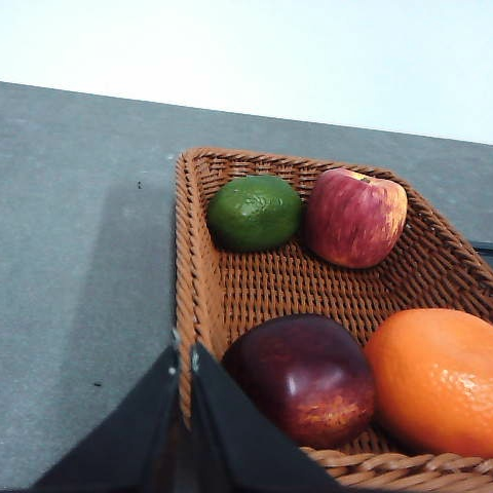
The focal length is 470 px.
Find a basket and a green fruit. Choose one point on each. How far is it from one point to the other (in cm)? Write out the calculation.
Basket: at (230, 292), depth ≈ 32.0 cm
Green fruit: at (255, 211), depth ≈ 33.4 cm
Difference in the image plane ≈ 6.0 cm
Depth difference = 33.4 - 32.0 = 1.4 cm
Straight-line distance = √(difference in the image plane² + depth difference²) = √(6.0² + 1.4²) = 6.2 cm
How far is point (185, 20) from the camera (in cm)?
64.3
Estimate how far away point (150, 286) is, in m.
0.33
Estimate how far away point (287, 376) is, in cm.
19.2
